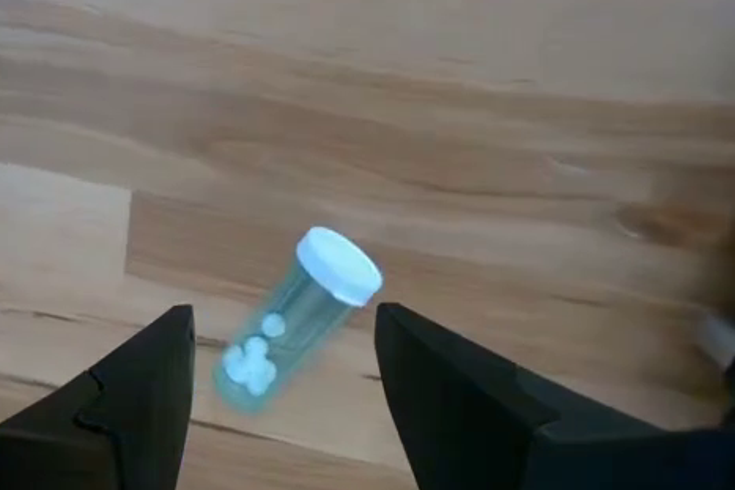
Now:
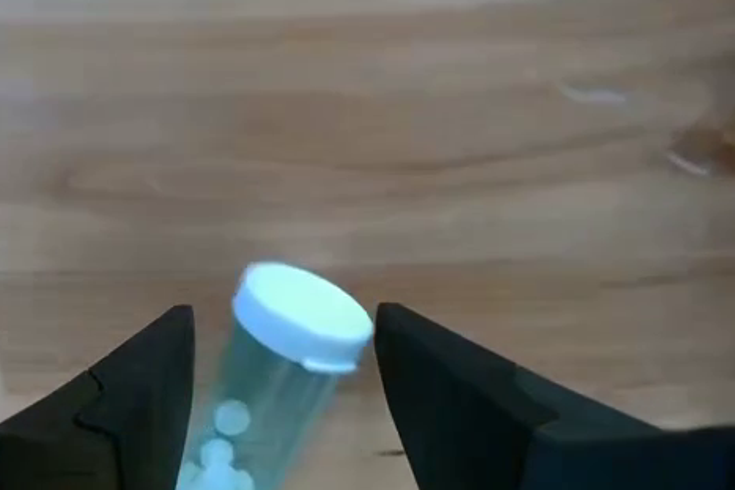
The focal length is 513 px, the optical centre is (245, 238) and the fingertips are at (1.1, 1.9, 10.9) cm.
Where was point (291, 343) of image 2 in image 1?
[328, 280]
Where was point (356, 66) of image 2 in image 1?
[415, 114]
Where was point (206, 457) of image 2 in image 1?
[249, 348]
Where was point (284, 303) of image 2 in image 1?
[328, 256]
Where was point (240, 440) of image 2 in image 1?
[273, 342]
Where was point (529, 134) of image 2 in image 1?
[520, 184]
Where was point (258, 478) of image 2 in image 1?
[279, 369]
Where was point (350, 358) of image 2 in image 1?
[362, 301]
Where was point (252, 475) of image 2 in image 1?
[276, 366]
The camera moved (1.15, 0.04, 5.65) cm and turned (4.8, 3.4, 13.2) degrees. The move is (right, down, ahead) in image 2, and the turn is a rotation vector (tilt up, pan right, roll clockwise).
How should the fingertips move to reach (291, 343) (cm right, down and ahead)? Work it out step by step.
Match in image 1: (328, 280)
Lens distortion: small
With the camera's turn undone = (328, 280) rotated by (-4.8, -3.4, -13.2) degrees = (310, 306)
Parallax in y = 306 − 343 = -37 px
Pixels from centre = 306 − 238 = 68 px
Depth = (focal length × move down − pixels from centre × move ahead) ÷ parallax = (513 × 0.04 − 68 × 5.65) ÷ (-37) = (20.52 − 384.2) ÷ (-37) = -363.68 ÷ (-37) = 9.8 cm
Right of the camera = (x − centre x) × depth ÷ focal length = (291 − 245) × 9.8 ÷ 513 = 0.9 cm
Down from the camera = (y − centre y) × depth ÷ focal length = (343 − 238) × 9.8 ÷ 513 = 2.0 cm
From the fingertips = (right, down, depth) − fingertips = (0.9, 2.0, 9.8) − (1.1, 1.9, 10.9) = (-0.2, 0.1, -1.1) cm
Between the fingers? yes
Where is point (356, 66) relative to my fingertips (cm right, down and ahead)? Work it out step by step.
Match in image 1: (415, 114)
Lens distortion: small
With the camera's turn undone = (415, 114) rotated by (-4.8, -3.4, -13.2) degrees = (353, 129)
Parallax in y = 129 − 66 = 63 px
Pixels from centre = 129 − 238 = -109 px
Depth = (focal length × move down − pixels from centre × move ahead) ÷ parallax = (513 × 0.04 − (-109) × 5.65) ÷ 63 = (20.52 − (-615.85)) ÷ 63 = 636.37 ÷ 63 = 10.1 cm
Right of the camera = (x − centre x) × depth ÷ focal length = (356 − 245) × 10.1 ÷ 513 = 2.2 cm
Down from the camera = (y − centre y) × depth ÷ focal length = (66 − 238) × 10.1 ÷ 513 = -3.4 cm
From the fingertips = (right, down, depth) − fingertips = (2.2, -3.4, 10.1) − (1.1, 1.9, 10.9) = (1.1, -5.3, -0.8) cm
Between the fingers? no
